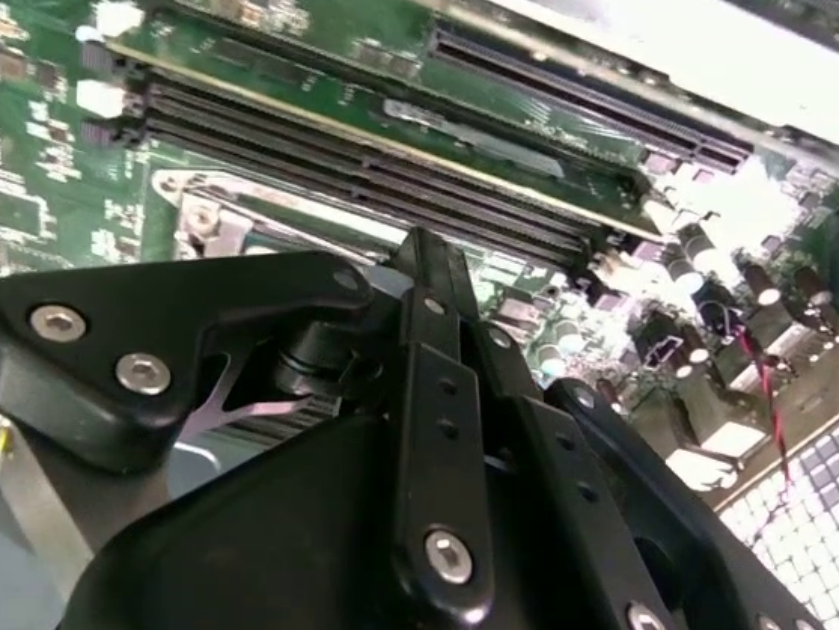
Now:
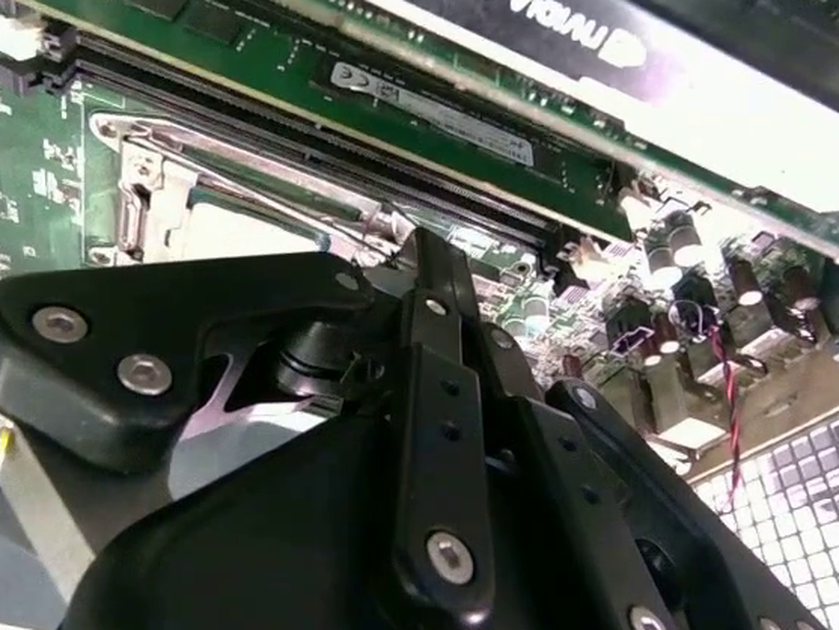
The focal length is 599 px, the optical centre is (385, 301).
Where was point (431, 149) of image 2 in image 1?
[477, 164]
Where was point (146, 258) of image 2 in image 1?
hidden
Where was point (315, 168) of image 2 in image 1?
[361, 204]
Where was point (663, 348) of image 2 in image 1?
[693, 358]
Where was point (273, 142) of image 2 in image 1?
[322, 183]
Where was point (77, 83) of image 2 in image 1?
[145, 143]
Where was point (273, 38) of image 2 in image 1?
[332, 83]
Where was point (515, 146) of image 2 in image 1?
[547, 163]
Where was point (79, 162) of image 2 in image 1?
[138, 219]
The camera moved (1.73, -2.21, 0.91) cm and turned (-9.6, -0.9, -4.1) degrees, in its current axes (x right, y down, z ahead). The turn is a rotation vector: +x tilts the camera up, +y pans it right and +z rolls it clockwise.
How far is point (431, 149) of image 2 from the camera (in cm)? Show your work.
Same point in image 1: (477, 164)
Lens distortion: small
With the camera's turn undone = (477, 164) rotated by (9.6, 0.9, 4.1) degrees = (506, 61)
Shift in y = 61 - 149 = -88 px
Pixels from centre = 61 - 301 = -240 px
Depth = (focal length * move down - pixels from centre * move ahead) / shift = (599 * (-2.21) - (-240) * 0.91) / (-88) = (-1323.79 - (-218.4)) / (-88) = -1105.39 / (-88) = 12.6 cm
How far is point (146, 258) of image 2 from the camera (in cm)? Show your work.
Same point in image 1: hidden, so can't triangulate
Depth: about 19.3 cm
